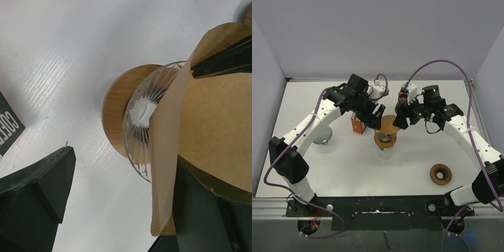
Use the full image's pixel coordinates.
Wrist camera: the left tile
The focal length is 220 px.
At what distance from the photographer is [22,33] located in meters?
0.30

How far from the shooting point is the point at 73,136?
343 millimetres

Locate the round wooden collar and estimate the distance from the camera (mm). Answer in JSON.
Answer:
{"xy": [115, 112], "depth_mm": 205}

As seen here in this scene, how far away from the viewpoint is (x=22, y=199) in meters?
0.08

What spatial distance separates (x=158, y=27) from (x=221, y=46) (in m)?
0.25

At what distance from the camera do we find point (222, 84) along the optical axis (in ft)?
0.46

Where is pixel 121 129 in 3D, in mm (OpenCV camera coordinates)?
(-5, 4, 210)

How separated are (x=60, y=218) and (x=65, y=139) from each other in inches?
9.14

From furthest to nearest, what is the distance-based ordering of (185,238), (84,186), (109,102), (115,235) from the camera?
1. (115,235)
2. (84,186)
3. (109,102)
4. (185,238)

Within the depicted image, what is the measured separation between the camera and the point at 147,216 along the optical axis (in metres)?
0.41

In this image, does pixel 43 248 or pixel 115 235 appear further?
pixel 115 235

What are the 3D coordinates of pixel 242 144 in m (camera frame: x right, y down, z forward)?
(0.078, 0.013, 0.143)

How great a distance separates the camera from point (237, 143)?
0.14m

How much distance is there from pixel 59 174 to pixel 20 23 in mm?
269

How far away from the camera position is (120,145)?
8.38 inches

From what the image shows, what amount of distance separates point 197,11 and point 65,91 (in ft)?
0.83

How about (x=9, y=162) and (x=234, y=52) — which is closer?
(x=234, y=52)

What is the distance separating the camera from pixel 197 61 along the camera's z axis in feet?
0.43
